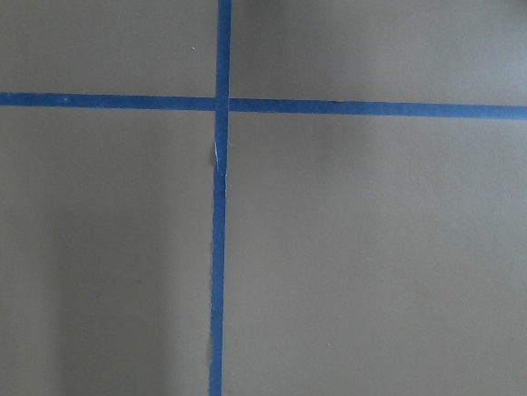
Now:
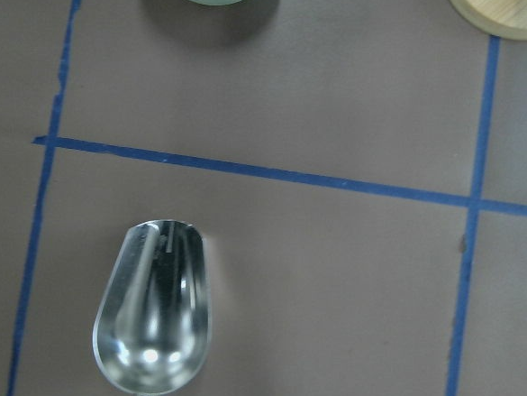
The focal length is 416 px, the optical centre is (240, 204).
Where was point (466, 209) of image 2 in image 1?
[212, 113]
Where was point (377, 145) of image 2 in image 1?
[99, 47]
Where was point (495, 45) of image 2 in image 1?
out of view
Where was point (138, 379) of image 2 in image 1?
out of view
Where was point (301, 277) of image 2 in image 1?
[30, 218]
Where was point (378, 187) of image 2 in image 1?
[107, 98]
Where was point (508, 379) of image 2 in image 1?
[280, 301]
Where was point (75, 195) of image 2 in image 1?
out of view
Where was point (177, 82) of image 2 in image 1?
out of view
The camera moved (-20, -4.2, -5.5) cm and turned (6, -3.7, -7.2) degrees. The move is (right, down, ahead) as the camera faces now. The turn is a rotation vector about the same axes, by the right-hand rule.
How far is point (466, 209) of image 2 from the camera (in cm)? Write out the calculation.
Match in image 1: (212, 113)
Lens distortion: small
Without the rotation = (212, 113) rotated by (-6, 3.7, 7.2) degrees = (248, 157)
Shift in x = 248 - 466 = -218 px
Pixels from centre = 248 - 240 = 8 px
Depth = (focal length · move right - pixels from centre · move ahead) / shift = (416 · (-20) - 8 · (-5.5)) / (-218) = (-8320 - (-44)) / (-218) = -8276 / (-218) = 38.0 cm
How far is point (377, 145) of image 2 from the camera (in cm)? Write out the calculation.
Match in image 1: (99, 47)
Lens distortion: small
Without the rotation = (99, 47) rotated by (-6, 3.7, 7.2) degrees = (149, 84)
Shift in x = 149 - 377 = -228 px
Pixels from centre = 149 - 240 = -91 px
Depth = (focal length · move right - pixels from centre · move ahead) / shift = (416 · (-20) - (-91) · (-5.5)) / (-228) = (-8320 - 500.5) / (-228) = -8820.5 / (-228) = 38.7 cm
